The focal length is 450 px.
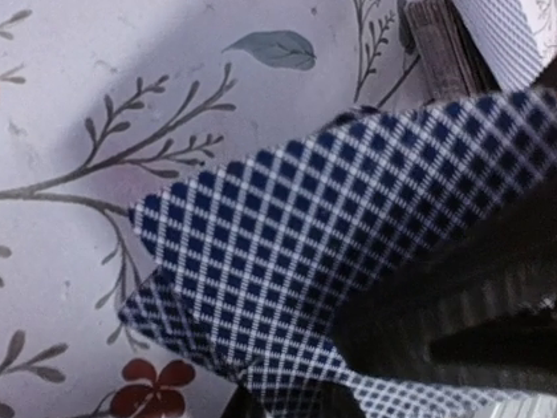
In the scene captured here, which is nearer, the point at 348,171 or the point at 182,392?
the point at 348,171

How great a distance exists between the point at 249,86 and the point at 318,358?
0.197 ft

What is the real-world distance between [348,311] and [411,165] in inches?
1.02

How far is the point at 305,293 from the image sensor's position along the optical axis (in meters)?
0.07

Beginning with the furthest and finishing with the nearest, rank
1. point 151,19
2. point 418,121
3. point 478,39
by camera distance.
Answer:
point 478,39
point 151,19
point 418,121

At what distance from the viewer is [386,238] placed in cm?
7.0

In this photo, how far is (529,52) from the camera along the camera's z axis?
14.8 centimetres

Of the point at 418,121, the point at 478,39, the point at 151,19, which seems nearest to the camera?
the point at 418,121

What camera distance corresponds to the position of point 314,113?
4.44 inches

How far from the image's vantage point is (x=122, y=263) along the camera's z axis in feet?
0.27

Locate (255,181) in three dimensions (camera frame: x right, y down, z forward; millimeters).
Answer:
(-3, -4, 63)

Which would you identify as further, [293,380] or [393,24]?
[393,24]

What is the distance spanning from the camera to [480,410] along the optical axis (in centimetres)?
19.6

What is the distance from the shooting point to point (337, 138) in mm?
60

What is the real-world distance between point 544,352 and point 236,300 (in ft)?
0.17

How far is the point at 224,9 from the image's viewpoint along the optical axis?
0.310ft

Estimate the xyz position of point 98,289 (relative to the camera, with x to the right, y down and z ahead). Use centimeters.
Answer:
(-3.3, 1.5, 7.9)

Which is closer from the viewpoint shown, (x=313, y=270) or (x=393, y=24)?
(x=313, y=270)

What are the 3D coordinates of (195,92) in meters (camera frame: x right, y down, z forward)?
(-0.017, -0.024, 0.091)

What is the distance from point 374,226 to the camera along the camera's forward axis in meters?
0.07

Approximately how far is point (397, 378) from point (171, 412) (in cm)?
4.7

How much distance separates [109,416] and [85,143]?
2.07 inches

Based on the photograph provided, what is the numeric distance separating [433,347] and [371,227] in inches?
0.92
